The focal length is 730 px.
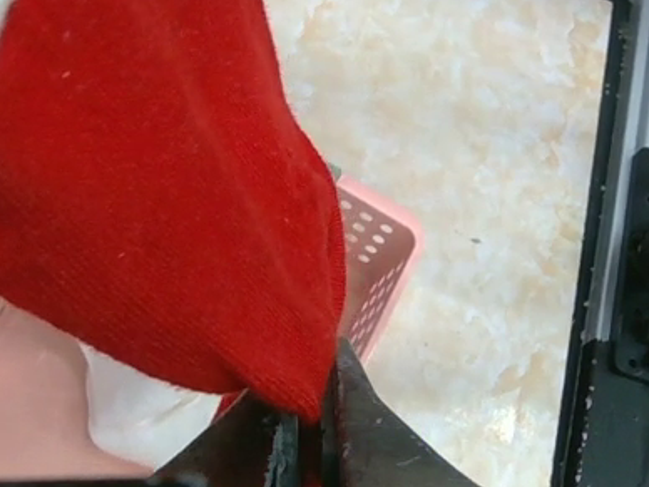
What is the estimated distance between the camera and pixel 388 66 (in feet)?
1.927

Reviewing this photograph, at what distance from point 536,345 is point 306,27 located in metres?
0.304

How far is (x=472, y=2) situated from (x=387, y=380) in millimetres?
345

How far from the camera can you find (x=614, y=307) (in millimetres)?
545

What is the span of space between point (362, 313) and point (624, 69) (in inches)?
14.14

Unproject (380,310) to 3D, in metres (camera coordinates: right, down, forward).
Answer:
(0.033, 0.040, 0.429)

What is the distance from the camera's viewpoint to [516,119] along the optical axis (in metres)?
0.597

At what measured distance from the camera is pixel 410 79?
58.7 cm

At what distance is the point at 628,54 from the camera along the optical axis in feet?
2.154

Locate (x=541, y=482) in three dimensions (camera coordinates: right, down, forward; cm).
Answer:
(14.7, 16.2, 48.7)

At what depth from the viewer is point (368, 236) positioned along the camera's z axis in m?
0.467

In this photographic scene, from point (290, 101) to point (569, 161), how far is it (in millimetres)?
233

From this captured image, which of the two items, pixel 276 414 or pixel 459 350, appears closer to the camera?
pixel 276 414

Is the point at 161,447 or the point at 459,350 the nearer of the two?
the point at 161,447

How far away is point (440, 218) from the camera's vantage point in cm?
54.6

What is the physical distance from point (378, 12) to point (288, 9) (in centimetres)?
7.7

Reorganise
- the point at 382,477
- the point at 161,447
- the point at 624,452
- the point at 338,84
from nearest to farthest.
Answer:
the point at 382,477 < the point at 161,447 < the point at 624,452 < the point at 338,84

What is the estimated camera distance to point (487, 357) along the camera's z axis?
0.513 m

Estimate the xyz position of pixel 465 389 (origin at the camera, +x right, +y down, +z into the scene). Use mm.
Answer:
(98, 101, 500)

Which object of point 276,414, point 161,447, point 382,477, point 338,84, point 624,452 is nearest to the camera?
point 382,477

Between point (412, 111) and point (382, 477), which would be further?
point (412, 111)

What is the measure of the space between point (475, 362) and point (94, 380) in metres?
0.257

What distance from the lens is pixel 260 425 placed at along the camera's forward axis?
0.096 m
